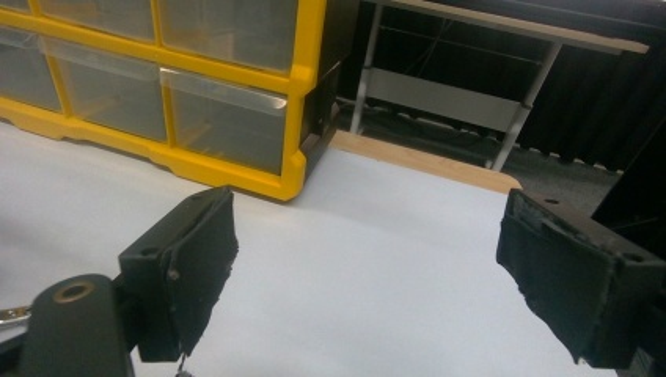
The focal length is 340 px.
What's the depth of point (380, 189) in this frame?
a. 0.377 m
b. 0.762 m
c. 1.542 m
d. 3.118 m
a
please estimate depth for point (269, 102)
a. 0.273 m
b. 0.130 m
a
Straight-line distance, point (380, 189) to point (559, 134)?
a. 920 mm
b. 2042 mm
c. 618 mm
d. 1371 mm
b
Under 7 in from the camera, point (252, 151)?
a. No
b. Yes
a
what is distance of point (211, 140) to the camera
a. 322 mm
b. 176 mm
a
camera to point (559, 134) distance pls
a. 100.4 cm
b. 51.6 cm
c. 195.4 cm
c
